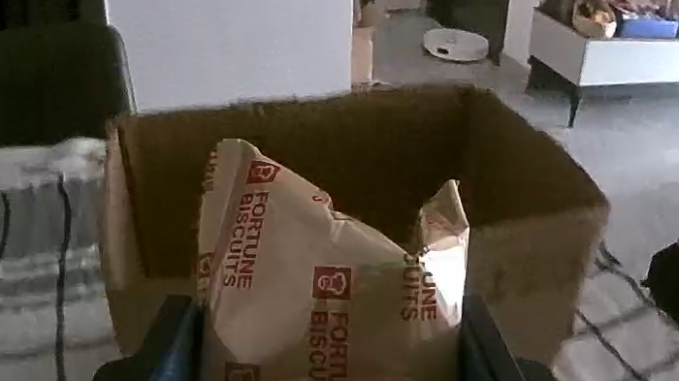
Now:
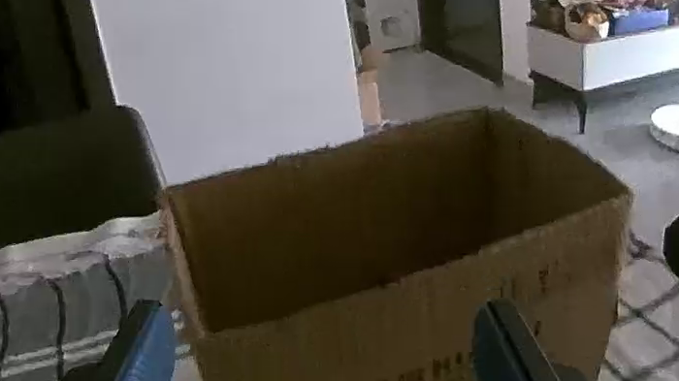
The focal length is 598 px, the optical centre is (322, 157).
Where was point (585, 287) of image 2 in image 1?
[544, 293]
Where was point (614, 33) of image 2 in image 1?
[620, 35]
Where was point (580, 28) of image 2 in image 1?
[587, 23]
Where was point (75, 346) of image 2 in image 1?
[12, 265]
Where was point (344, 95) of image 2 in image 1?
[337, 47]
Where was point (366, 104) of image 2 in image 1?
[357, 60]
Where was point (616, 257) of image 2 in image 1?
[582, 266]
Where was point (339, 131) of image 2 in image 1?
[327, 82]
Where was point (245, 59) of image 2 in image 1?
out of view
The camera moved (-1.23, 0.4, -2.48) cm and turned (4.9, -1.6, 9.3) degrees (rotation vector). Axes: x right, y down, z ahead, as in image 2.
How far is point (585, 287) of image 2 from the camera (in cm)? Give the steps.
In image 1: (544, 293)
Lens distortion: too large to triangulate
Depth ≈ 28.6 cm
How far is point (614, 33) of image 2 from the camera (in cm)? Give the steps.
In image 1: (620, 35)
Lens distortion: too large to triangulate
Depth ≈ 212.5 cm
